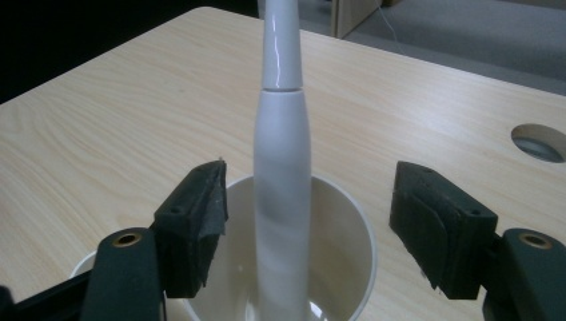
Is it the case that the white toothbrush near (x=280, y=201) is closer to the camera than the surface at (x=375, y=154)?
yes
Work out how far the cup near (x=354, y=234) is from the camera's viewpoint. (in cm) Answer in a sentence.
Relative to the camera, the cup near (x=354, y=234) sits at a depth of 12.5cm.
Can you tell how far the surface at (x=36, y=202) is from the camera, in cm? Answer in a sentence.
Judging by eye, the surface at (x=36, y=202) is 25.7cm from the camera.
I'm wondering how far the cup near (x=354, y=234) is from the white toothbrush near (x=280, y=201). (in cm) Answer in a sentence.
The distance from the white toothbrush near (x=280, y=201) to the cup near (x=354, y=234) is 3.7cm.
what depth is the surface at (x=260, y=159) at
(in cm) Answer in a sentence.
The distance from the camera to the surface at (x=260, y=159) is 11.0cm.
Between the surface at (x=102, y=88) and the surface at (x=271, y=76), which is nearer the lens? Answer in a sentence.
Comparing the surface at (x=271, y=76) and the surface at (x=102, y=88), the smaller distance from the camera belongs to the surface at (x=271, y=76).
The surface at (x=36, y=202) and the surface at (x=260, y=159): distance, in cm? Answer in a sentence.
The distance separating the surface at (x=36, y=202) and the surface at (x=260, y=159) is roughly 26.1cm.
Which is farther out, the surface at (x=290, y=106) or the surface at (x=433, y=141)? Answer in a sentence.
Measured from the camera, the farther of the surface at (x=290, y=106) and the surface at (x=433, y=141) is the surface at (x=433, y=141).
